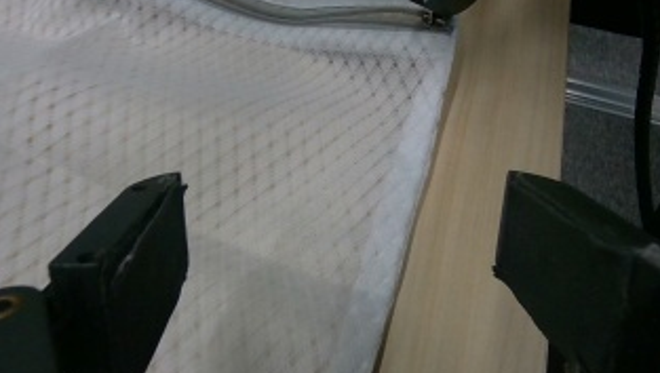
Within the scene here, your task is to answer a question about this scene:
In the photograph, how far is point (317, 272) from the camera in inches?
5.46

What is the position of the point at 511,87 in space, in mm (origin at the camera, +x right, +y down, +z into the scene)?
(76, -42, 194)

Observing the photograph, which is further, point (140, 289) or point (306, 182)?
point (306, 182)

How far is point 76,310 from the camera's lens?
64 mm

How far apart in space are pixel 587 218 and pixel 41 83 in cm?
18.3

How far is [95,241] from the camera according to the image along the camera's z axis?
0.07 meters

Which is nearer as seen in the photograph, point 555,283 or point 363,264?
point 555,283

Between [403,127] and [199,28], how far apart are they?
0.10m

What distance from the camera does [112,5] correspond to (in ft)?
0.65

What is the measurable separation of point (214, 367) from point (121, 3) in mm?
165

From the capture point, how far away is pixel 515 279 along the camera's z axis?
3.69 inches

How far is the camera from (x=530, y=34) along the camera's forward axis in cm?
21.4

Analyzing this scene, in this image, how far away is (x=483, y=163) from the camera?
0.17m

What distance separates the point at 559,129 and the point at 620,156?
0.95 metres

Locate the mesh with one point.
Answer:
(180, 125)

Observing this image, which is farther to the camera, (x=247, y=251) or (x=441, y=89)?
(x=441, y=89)

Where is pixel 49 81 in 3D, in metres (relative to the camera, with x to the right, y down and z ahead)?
(-0.108, -0.040, 0.168)

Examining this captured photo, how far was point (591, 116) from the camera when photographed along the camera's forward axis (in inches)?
40.61
